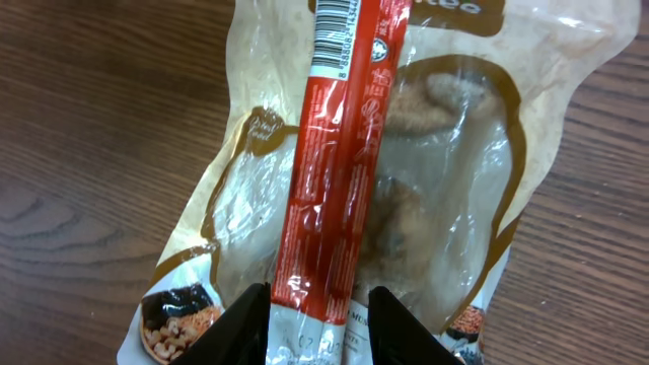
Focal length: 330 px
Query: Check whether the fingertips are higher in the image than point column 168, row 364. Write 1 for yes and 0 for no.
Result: 1.
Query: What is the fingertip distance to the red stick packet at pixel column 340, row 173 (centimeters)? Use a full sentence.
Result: The gap between the jaw tips and the red stick packet at pixel column 340, row 173 is about 4.2 cm.
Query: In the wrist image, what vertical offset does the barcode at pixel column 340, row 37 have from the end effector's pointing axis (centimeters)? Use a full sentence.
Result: For the arm to point straight at the barcode at pixel column 340, row 37, its up/down shift in the gripper's own frame is 6.9 cm up.
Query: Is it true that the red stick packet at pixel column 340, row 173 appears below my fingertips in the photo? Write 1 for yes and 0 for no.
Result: 0.
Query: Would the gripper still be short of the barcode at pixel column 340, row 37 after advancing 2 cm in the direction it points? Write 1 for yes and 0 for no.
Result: 1
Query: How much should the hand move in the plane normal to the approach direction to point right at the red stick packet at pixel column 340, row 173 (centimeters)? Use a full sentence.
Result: In the gripper's frame, pointing the fingers straight at the red stick packet at pixel column 340, row 173 calls for a shift of 0.6 cm right and 2.6 cm up.
